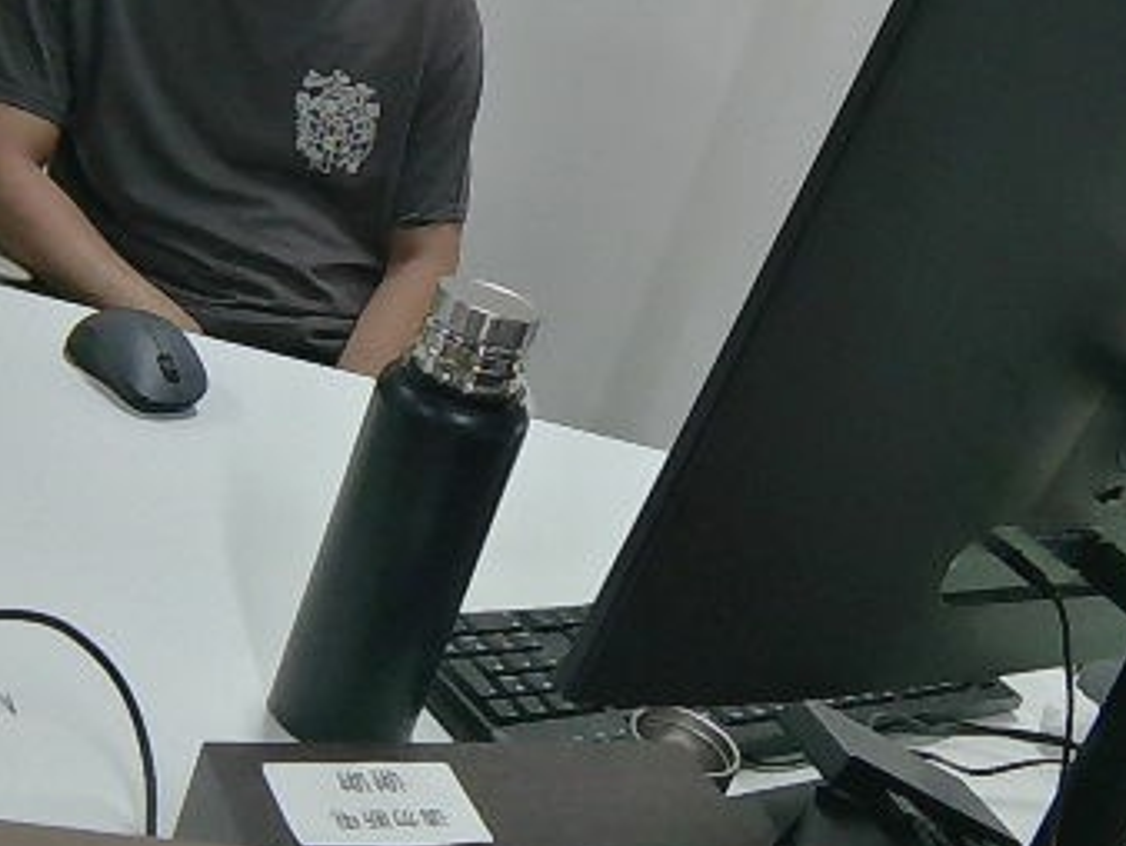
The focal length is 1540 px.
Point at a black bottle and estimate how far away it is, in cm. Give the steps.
Location: (398, 521)
Edges: (340, 492), (485, 543)
Apparent span = √((485 - 340)² + (543 - 492)²) = 154 px
Physical span ≈ 6.8 cm
Distance = focal length × physical span / apparent span = 1540 × 6.8 / 154 = 68.0 cm
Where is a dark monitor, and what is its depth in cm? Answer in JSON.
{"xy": [1024, 341], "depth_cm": 59.8}
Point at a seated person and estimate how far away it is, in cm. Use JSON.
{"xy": [244, 74], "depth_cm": 148.0}
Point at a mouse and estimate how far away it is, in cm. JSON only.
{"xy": [131, 361], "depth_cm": 97.3}
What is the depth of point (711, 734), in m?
0.76
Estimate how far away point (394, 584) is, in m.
0.69
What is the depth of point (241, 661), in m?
0.76
